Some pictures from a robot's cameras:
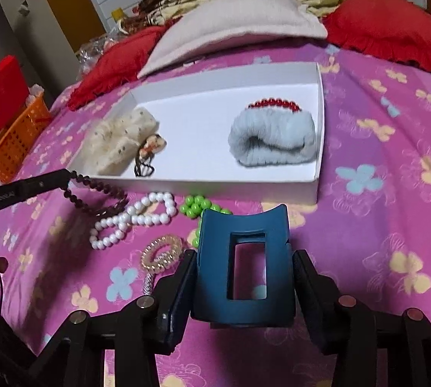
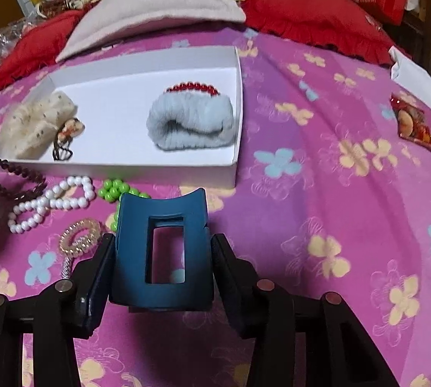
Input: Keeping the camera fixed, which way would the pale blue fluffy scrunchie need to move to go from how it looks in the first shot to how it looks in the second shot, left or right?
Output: Left.
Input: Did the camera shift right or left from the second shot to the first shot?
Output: Left.
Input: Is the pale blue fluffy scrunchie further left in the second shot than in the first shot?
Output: Yes.
